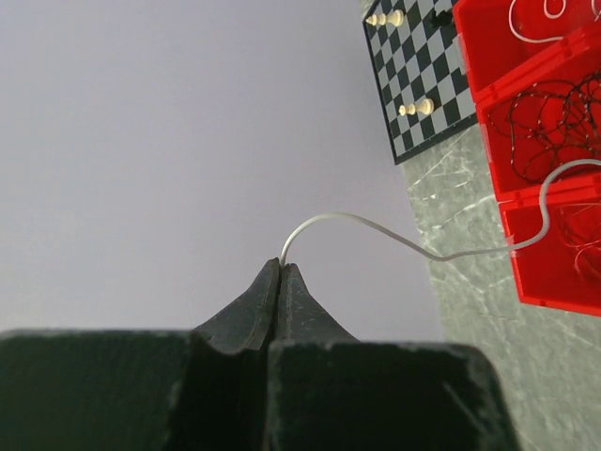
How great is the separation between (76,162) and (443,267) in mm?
724

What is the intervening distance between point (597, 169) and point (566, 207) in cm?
5.3

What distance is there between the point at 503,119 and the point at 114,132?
25.66 inches

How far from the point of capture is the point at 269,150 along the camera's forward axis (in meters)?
0.748

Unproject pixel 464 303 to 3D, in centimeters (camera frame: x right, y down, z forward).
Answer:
(30.1, 13.7, 66.8)

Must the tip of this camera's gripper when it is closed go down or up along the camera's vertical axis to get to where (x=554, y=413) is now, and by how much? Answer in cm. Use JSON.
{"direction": "down", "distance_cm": 24.6}

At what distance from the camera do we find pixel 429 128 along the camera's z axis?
2.054 ft

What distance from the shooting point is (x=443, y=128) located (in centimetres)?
59.0

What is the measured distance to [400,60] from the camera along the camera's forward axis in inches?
26.32

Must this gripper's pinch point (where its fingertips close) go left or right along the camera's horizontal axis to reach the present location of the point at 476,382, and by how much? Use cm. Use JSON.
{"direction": "right", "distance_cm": 2.1}

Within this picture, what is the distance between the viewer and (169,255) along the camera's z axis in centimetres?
69.0

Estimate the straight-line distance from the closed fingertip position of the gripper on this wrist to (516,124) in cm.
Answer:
40.3

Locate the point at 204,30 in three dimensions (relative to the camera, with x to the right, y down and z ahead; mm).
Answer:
(-196, -407, 753)

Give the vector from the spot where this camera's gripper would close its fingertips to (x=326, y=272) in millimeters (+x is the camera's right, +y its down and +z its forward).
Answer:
(60, 71, 594)

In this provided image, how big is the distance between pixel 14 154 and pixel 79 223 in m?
0.167

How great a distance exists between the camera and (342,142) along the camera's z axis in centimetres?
77.4

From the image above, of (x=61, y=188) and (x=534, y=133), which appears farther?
(x=61, y=188)

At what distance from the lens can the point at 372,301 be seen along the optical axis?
751 mm

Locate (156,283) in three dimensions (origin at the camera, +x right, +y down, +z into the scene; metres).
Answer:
(-0.265, 0.103, 0.680)

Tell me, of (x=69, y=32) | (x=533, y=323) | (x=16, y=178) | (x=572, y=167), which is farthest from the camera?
(x=69, y=32)

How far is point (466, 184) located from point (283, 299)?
0.575 meters

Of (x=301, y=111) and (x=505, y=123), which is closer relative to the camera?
(x=505, y=123)

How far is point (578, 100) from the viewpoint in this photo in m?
0.384

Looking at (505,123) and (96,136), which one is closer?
(505,123)

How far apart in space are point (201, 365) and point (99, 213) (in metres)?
0.733

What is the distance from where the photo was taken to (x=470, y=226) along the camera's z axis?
1.992ft

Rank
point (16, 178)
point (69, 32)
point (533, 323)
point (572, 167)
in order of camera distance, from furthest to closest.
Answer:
1. point (69, 32)
2. point (16, 178)
3. point (533, 323)
4. point (572, 167)
